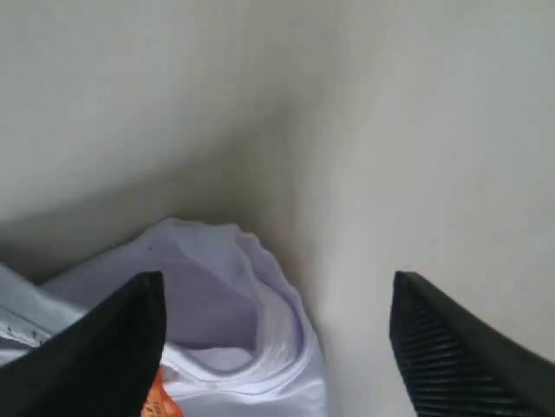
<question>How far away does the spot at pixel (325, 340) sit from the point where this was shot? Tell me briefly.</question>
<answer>Seen from the camera, the spot at pixel (325, 340) lies at a depth of 225 millimeters.</answer>
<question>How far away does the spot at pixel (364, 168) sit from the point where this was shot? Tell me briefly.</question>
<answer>Seen from the camera, the spot at pixel (364, 168) lies at a depth of 160 millimeters.</answer>
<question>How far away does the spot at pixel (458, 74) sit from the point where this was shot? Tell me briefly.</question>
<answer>Seen from the camera, the spot at pixel (458, 74) lies at a depth of 139 millimeters.</answer>
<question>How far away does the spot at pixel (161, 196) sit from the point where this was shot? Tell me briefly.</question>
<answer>Seen from the camera, the spot at pixel (161, 196) lies at a depth of 167 millimeters.</answer>
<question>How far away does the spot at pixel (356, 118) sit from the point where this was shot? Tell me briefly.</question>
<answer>Seen from the camera, the spot at pixel (356, 118) lies at a depth of 148 millimeters.</answer>
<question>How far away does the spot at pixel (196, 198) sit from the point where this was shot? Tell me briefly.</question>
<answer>Seen from the camera, the spot at pixel (196, 198) lies at a depth of 167 millimeters.</answer>
